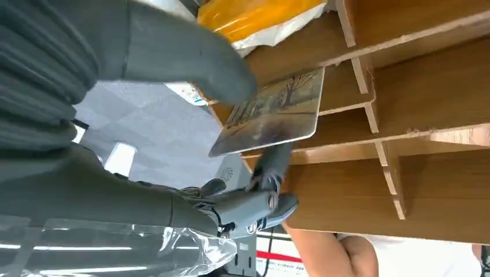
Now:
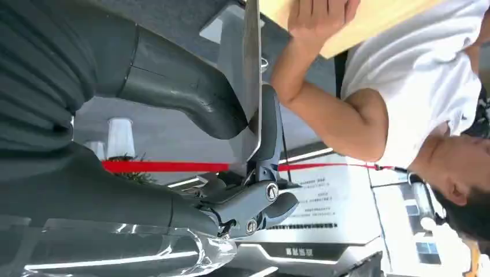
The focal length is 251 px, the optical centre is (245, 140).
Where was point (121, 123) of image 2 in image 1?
[126, 149]
